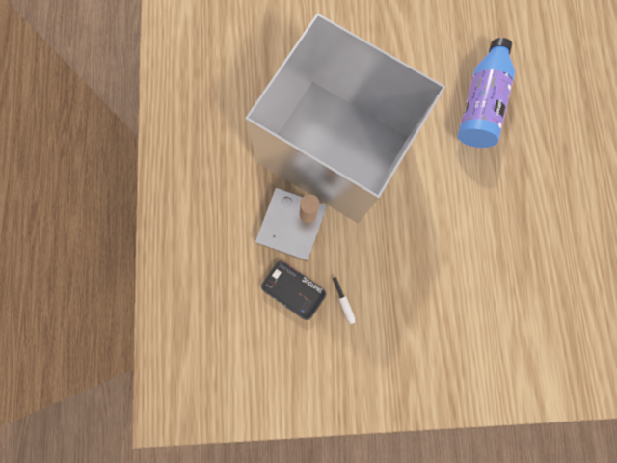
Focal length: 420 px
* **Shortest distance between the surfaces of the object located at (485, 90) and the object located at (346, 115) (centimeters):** 6
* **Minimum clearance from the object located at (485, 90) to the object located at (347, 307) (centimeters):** 27
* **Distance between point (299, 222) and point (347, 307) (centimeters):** 13
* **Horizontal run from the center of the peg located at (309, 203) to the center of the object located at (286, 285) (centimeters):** 10
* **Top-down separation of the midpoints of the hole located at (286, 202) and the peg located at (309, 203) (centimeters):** 3
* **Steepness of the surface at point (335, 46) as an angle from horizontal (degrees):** 90
